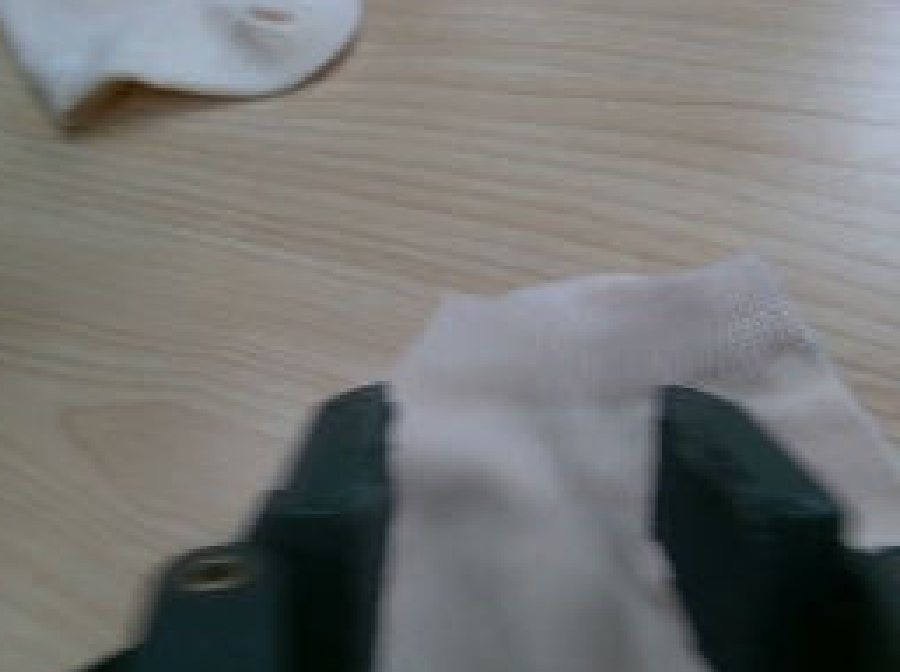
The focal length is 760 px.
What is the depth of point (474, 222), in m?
0.172
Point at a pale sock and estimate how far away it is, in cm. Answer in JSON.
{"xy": [204, 40], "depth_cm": 21.4}
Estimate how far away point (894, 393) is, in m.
0.137
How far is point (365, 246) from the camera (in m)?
0.173
